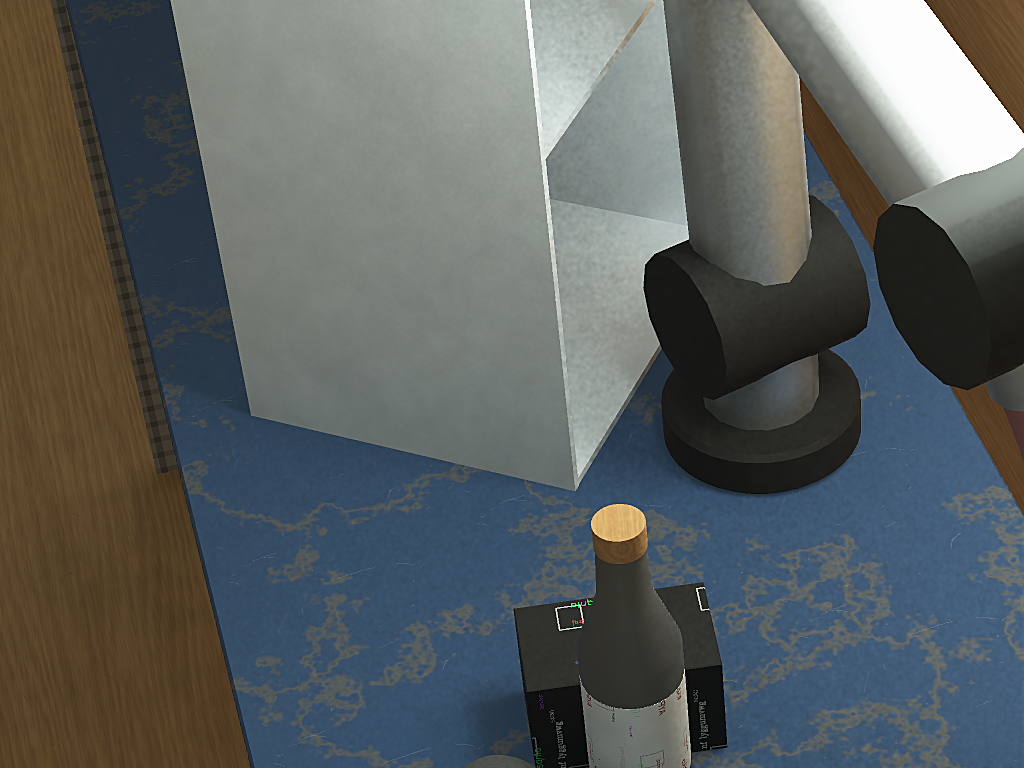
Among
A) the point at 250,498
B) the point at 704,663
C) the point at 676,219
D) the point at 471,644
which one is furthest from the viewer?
the point at 676,219

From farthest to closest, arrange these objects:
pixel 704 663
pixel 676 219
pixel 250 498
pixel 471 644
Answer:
pixel 676 219
pixel 250 498
pixel 471 644
pixel 704 663

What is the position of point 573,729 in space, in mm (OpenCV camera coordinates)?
(37, 206, 1778)

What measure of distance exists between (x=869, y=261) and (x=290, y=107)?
1.613 feet

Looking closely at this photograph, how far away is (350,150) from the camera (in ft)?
6.16

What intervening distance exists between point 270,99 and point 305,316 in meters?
0.18

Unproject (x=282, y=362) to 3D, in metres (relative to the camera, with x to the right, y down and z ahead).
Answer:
(-0.157, -0.015, 2.033)

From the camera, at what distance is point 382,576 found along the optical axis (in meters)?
1.95

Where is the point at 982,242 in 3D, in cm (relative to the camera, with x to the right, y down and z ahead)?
(23.2, -7.0, 146.8)

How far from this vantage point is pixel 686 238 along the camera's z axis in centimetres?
218.1

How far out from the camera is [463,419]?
78.46 inches

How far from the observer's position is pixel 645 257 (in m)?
2.17

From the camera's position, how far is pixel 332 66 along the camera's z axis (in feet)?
6.03

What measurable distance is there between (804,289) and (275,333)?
1.203 feet

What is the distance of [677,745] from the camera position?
1712 millimetres

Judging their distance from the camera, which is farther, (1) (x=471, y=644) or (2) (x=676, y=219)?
(2) (x=676, y=219)

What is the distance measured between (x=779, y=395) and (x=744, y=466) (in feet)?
0.17

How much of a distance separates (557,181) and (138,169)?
1.120ft

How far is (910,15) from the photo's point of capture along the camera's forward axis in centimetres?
158.9

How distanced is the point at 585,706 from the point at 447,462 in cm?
35.8

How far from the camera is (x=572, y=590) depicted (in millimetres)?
1920

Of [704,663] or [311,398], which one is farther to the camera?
[311,398]
